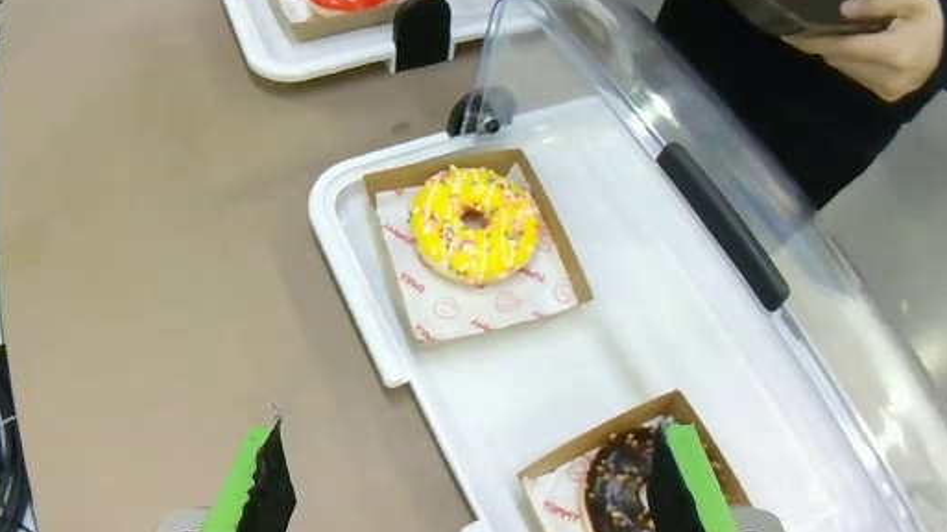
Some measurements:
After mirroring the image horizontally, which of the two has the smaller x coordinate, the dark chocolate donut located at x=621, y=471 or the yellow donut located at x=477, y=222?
the dark chocolate donut
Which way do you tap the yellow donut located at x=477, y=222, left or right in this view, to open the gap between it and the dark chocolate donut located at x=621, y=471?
left
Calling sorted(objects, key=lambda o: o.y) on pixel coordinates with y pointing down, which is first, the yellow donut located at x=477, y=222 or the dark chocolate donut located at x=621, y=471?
the yellow donut
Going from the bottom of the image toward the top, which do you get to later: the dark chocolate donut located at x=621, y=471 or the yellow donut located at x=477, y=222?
the yellow donut
